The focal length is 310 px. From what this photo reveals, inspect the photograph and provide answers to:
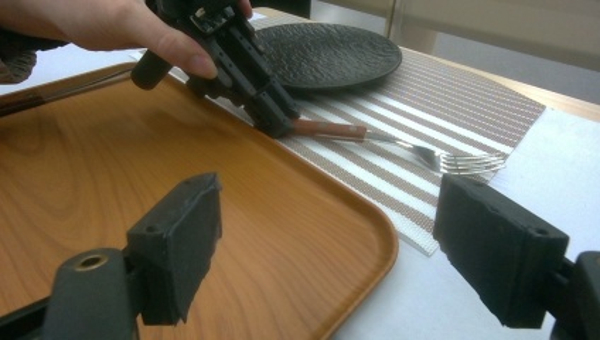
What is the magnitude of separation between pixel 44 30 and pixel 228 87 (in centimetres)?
14.6

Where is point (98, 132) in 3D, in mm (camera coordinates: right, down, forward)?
(-179, -33, 272)

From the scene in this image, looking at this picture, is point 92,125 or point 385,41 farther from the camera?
point 385,41

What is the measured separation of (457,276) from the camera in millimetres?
174

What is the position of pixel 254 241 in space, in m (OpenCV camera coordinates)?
(-0.028, 0.044, 0.188)

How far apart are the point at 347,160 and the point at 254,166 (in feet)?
0.247

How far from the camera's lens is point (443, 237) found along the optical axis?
95mm

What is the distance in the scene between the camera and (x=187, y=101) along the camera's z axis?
0.314m

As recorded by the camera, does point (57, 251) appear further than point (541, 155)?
No

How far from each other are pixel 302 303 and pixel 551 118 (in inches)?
12.31

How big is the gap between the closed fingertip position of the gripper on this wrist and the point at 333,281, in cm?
8.0

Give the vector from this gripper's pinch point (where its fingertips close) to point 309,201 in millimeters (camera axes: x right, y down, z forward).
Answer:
(-2, 16, 101)

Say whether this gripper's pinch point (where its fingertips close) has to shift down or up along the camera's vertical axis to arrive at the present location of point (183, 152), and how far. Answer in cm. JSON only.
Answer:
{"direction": "up", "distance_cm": 2.1}

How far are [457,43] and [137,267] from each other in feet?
5.905

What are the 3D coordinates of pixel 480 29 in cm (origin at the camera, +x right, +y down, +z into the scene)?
(83.8, -65.2, 141.3)

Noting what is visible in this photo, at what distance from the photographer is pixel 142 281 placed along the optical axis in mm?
64

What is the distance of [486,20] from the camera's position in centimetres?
138.0

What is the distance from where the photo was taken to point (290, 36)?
1.399 feet

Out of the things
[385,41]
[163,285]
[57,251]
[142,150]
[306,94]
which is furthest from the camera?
[385,41]

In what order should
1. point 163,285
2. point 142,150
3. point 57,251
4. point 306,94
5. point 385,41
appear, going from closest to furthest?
point 163,285
point 57,251
point 142,150
point 306,94
point 385,41

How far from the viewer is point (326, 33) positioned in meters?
0.433

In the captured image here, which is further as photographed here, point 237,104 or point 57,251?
point 237,104

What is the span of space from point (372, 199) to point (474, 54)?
1611 mm

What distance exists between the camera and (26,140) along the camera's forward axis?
0.862ft

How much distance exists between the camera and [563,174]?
24.2 cm

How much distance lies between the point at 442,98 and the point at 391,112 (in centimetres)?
6.9

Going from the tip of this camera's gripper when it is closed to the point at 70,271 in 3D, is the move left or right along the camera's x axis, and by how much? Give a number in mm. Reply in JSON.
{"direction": "left", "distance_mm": 52}
